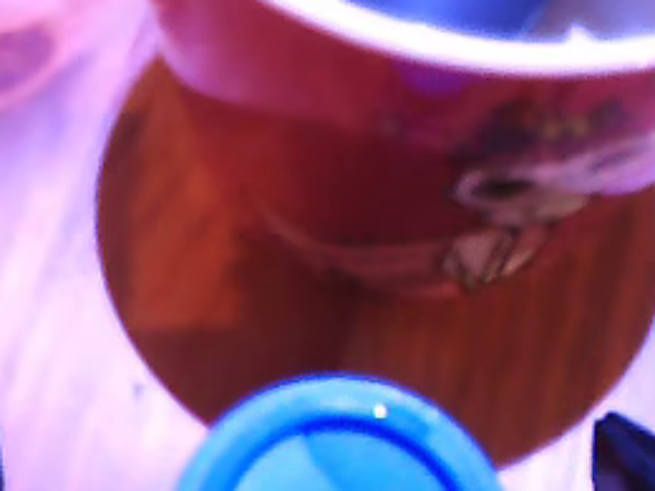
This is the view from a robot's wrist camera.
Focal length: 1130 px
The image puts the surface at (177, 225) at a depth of 153 millimetres.
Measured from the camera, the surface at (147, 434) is 144 millimetres away.
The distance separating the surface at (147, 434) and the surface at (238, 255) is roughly 27 millimetres.
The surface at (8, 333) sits 146 millimetres from the camera.
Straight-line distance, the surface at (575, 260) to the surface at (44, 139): 75 millimetres.
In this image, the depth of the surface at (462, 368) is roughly 150 millimetres.
